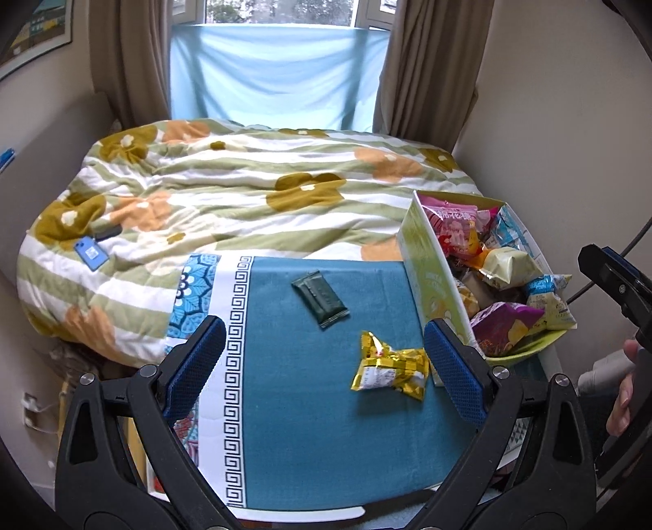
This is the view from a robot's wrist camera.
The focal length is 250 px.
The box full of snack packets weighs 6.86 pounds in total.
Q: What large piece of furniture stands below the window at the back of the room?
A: A bed
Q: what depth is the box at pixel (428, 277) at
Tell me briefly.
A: Estimated at 357 millimetres.
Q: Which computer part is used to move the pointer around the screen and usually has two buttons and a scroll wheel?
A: A mouse
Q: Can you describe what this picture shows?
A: A robot gripper reaches toward a blue-covered table holding two wrapped packets and a box full of colourful snack packets, with a flower-patterned bed and a window behind.
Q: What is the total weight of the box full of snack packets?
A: 6.86 pounds
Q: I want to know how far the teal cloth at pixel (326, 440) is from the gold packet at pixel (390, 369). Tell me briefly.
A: Roughly 129 millimetres in a straight line.
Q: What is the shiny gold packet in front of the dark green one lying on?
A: A blue cloth
